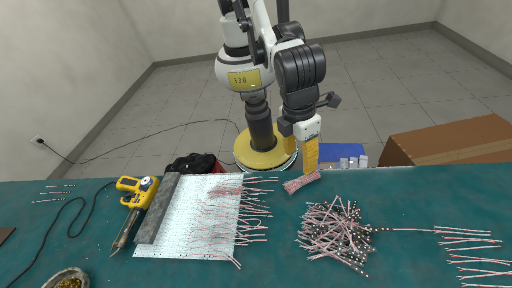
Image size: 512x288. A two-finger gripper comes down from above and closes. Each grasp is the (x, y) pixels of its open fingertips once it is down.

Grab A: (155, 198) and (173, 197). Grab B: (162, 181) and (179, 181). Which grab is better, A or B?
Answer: A

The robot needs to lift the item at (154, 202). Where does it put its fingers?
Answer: [[145, 213], [169, 218]]

